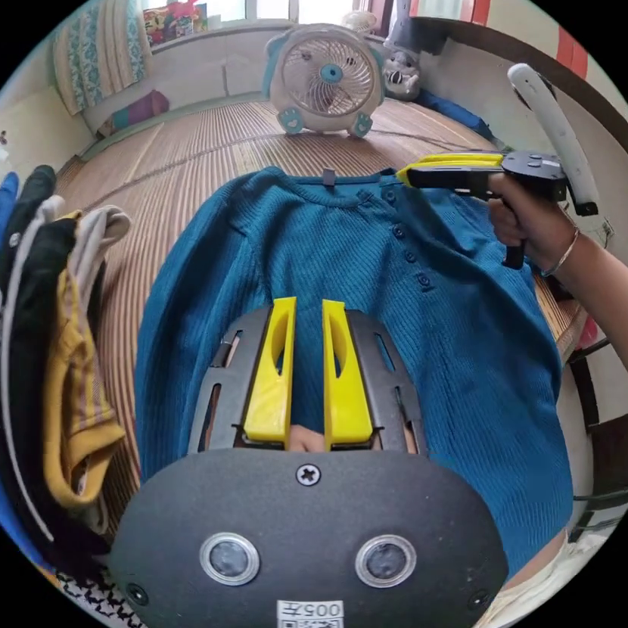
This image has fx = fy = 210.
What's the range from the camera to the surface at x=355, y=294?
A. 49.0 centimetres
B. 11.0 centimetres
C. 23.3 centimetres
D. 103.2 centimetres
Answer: C. 23.3 centimetres
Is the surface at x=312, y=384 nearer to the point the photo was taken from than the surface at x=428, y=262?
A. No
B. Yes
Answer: B. Yes
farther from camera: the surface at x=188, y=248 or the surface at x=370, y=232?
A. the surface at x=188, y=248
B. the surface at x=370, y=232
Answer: B. the surface at x=370, y=232
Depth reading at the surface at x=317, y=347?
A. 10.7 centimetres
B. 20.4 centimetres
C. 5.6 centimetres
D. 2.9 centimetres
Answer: B. 20.4 centimetres
